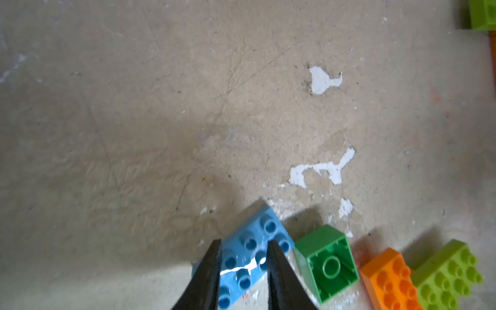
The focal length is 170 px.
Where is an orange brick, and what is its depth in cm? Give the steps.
Pixel: (391, 289)
Edge pixels: (368, 291), (410, 277)
Span in the image = √((410 - 368)² + (291 - 277)²) = 44 px
Physical span ≈ 3.4 cm
Depth = focal length · physical span / span in the image = 170 · 3.4 / 44 = 13.1 cm
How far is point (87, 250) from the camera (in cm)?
10.3
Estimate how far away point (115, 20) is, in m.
0.107
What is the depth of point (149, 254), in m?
0.110
